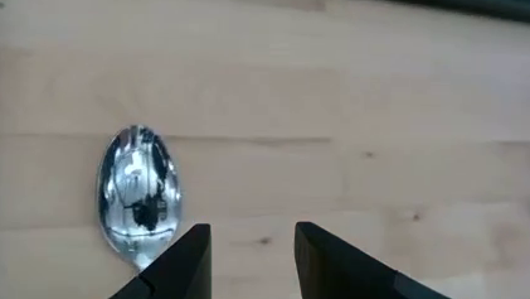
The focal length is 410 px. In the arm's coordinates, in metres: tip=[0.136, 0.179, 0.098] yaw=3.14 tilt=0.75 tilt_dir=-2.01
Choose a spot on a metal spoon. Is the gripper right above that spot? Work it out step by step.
Metal spoon: at (137, 177)
Going straight down, the gripper lands at: (154, 266)
Error right in the image ≈ -0.013 m
Error up in the image ≈ 0.043 m
Image right, in the arm's axes = (cos(yaw), sin(yaw)) = (cos(3.14), sin(3.14)) = (-1.000, 0.002)
Image up, in the arm's axes = (-sin(yaw), cos(yaw)) = (-0.002, -1.000)
Move = error right × image right + error up × image up = -0.013 × (-1.000, 0.002) + 0.043 × (-0.002, -1.000) = (0.013, -0.043) m
New position = tip + move = (0.136, 0.179) + (0.013, -0.043) = (0.149, 0.136) m
Distance to move = √(0.013² + (-0.043)²) = 0.045 m
Lined up (within 0.02 m)? 0.045 ≥ 0.02, so no
